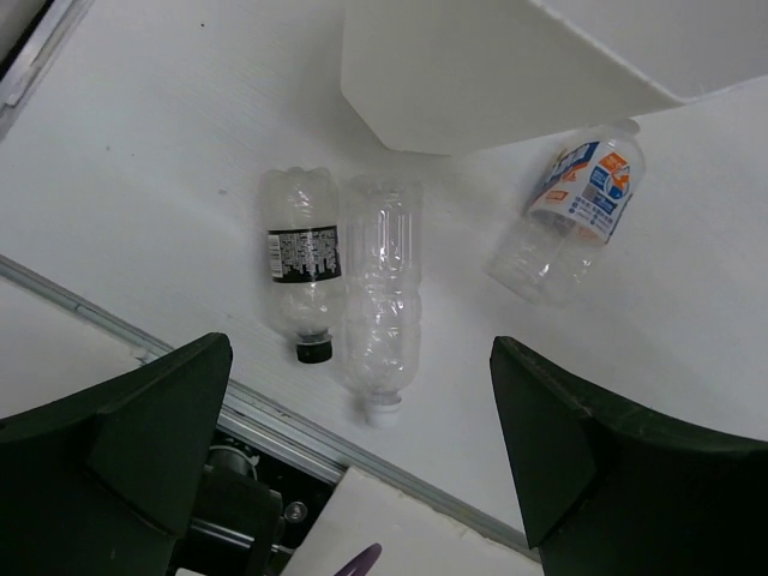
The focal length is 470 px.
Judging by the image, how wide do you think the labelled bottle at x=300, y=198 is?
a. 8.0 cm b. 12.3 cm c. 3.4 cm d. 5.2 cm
d
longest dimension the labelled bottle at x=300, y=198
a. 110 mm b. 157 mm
b
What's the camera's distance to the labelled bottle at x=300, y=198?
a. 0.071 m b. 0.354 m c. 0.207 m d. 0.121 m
b
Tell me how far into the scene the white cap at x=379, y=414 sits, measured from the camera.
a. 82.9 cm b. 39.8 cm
b
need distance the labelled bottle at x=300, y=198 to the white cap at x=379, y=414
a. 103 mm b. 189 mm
b
